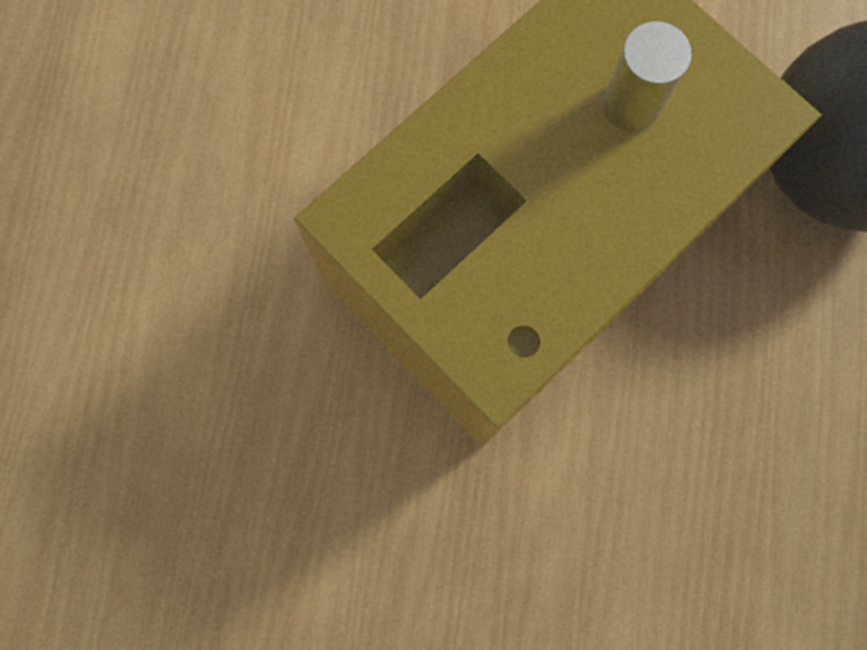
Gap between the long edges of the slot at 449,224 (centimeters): 1.9
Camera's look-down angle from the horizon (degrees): 78
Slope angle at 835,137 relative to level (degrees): 50
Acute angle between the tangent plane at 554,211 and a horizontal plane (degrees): 0
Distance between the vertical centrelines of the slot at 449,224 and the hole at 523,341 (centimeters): 3.7
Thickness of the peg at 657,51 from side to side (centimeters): 1.6
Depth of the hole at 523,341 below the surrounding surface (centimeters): 0.4
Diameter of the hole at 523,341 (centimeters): 0.9
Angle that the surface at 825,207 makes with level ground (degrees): 90
